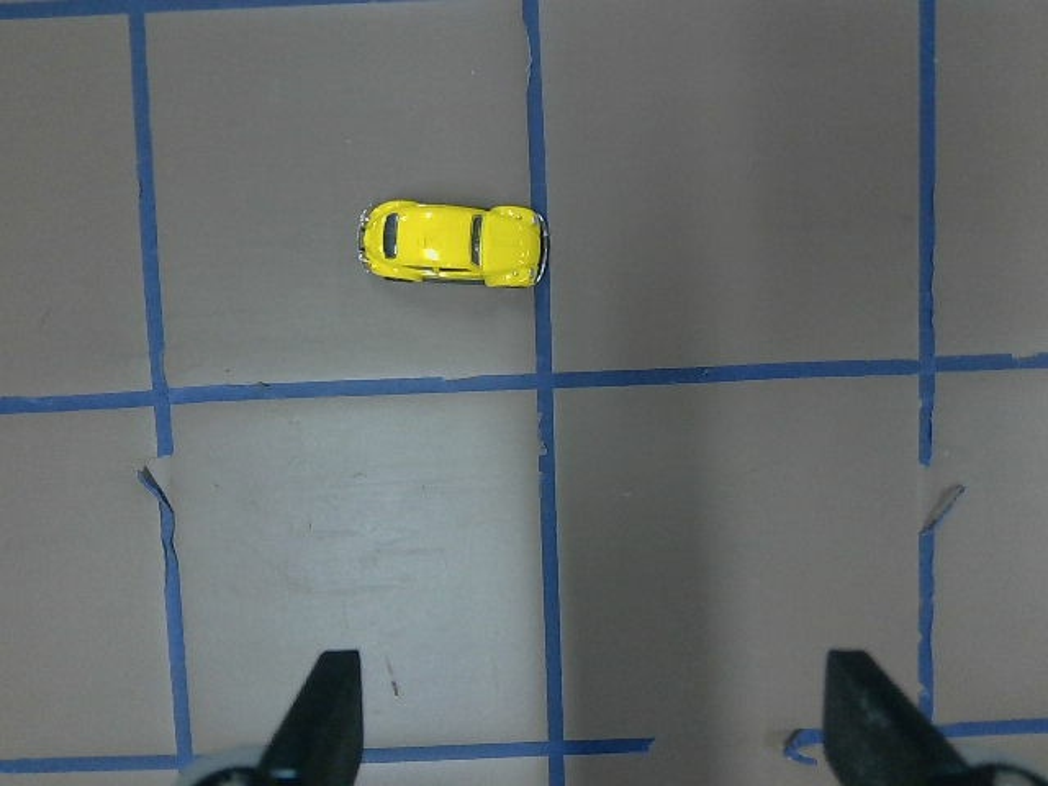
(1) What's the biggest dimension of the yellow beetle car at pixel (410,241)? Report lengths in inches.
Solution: I'd say 4.5 inches.
